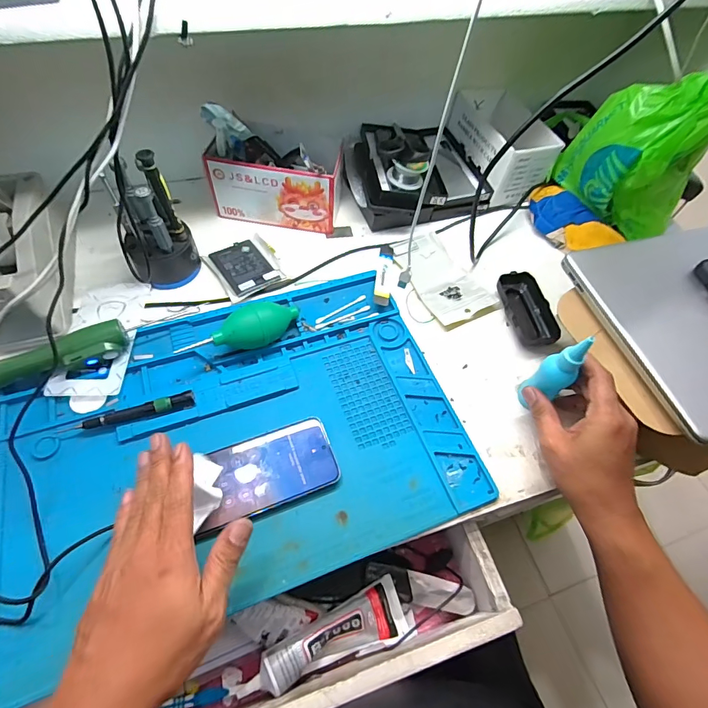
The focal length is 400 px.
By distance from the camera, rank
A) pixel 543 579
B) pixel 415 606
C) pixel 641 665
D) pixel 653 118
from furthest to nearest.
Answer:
pixel 543 579 → pixel 653 118 → pixel 415 606 → pixel 641 665

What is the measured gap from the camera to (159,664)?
25.9cm

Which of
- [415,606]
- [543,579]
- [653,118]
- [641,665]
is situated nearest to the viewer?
[641,665]

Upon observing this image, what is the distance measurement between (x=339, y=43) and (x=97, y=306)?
18.98 inches

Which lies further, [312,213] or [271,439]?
[312,213]

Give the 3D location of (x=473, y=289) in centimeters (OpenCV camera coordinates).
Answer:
(16.5, -8.9, 55.6)

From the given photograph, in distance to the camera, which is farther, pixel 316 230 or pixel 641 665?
pixel 316 230

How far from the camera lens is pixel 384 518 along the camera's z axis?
391mm

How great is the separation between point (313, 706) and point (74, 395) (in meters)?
0.376

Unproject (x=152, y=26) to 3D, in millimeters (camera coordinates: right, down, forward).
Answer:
(-166, -270, 333)

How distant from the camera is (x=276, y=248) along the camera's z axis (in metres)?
0.575

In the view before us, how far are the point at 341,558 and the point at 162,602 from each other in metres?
0.156

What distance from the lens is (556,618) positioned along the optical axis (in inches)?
40.49

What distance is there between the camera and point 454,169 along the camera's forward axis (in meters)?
0.656

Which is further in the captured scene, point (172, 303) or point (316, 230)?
point (316, 230)

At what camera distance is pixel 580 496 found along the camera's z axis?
376 mm

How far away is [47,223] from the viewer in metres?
0.467

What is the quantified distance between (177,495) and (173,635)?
0.095 meters

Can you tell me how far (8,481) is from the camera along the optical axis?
0.389 m

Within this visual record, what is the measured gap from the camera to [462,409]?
18.22 inches

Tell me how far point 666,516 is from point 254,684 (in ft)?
4.987

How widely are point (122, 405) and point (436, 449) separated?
0.339 metres

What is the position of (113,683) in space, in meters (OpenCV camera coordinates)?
(-0.149, 0.204, 0.250)
